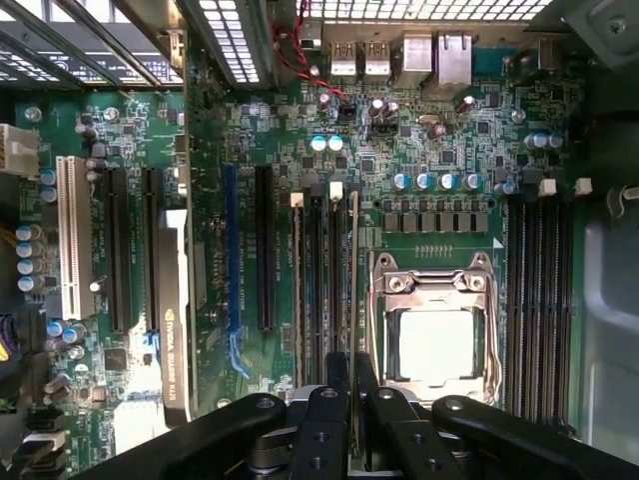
1. How far would I have to move to get from the processor socket at (436, 335) to point (187, 159) in a straight line?
Around 16.0cm
2. what is distance of point (72, 269) to the camera
Around 20.4cm
3. Along the viewing direction, how far away is the processor socket at (436, 335)?
Around 22.1cm
4. Please tell me the depth of point (354, 110) as seen from the camera.
Around 20.2cm
5. Farther one, point (397, 42) or point (586, 319)?
Point (586, 319)
6. Is distance camera to point (187, 159) smaller than 8cm? Return a boolean.
False
7. Which is nearest the camera out of point (157, 165) and point (26, 63)?
Point (26, 63)
8. Estimate, in the real 3D scene, the distance from point (397, 42) to point (72, 269).
Around 20.5cm
